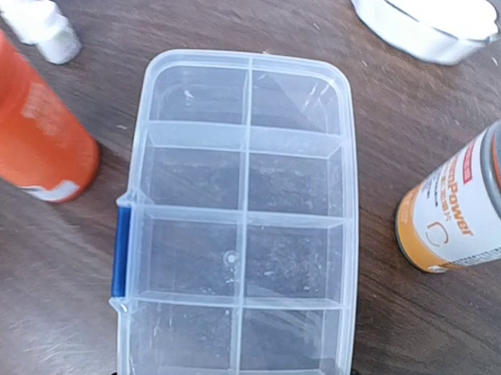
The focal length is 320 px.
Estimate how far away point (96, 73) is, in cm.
21.3
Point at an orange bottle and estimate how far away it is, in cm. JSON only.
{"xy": [8, 117], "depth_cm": 10.7}
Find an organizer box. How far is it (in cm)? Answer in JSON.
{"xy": [238, 240], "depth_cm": 8.1}
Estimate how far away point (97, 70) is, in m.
0.214
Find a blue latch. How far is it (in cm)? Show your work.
Pixel: (122, 250)
Edge pixels: (117, 297), (124, 206)
Size in pixels = sqrt((124 - 117)^2 + (297 - 206)^2) = 91 px
True size ≈ 2.4 cm
Depth = focal length * true size / size in pixels = 320 * 2.4 / 91 = 8.4 cm
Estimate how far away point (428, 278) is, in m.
0.161
